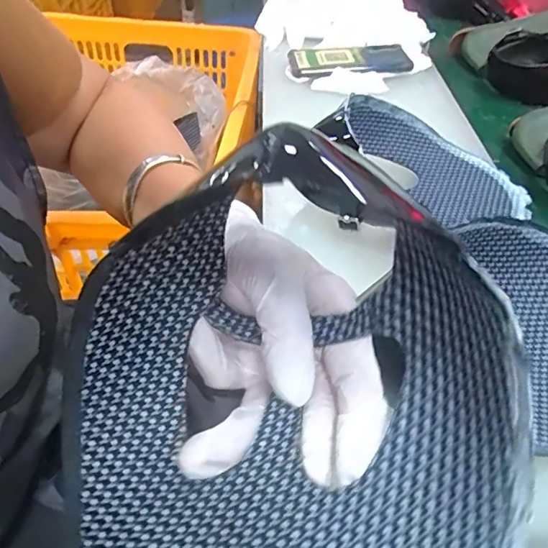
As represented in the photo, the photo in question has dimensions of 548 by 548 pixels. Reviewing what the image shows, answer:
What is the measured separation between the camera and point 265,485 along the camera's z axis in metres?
0.19

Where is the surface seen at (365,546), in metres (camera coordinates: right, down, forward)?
(0.031, 0.093, 0.167)

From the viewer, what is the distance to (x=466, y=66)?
2.734 ft

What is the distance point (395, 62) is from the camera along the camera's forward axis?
0.68 meters

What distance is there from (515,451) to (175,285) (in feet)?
0.44

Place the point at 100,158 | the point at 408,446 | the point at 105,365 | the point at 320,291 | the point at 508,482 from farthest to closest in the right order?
the point at 100,158 → the point at 320,291 → the point at 105,365 → the point at 408,446 → the point at 508,482

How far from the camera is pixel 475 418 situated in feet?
0.52

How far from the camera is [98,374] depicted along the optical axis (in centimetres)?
19.5

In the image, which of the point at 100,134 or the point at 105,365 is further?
the point at 100,134

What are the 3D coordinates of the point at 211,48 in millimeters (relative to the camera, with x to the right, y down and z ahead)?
(-121, -435, 941)

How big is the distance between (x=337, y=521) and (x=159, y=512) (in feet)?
0.23

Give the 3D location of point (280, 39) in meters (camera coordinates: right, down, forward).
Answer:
(0.010, -0.367, 0.762)

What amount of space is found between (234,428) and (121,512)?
0.06 m

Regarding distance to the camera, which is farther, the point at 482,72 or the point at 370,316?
the point at 482,72

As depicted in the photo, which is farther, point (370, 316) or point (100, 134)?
point (100, 134)

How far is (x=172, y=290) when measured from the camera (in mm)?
203

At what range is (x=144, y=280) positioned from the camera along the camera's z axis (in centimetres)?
19.2

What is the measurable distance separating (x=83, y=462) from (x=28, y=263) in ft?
0.39

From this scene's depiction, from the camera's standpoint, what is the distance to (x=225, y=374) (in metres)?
0.22

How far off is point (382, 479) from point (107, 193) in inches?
10.24

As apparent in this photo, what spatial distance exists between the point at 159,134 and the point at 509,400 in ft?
0.86

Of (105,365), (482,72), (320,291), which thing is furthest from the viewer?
(482,72)

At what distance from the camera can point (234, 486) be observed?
0.19 meters
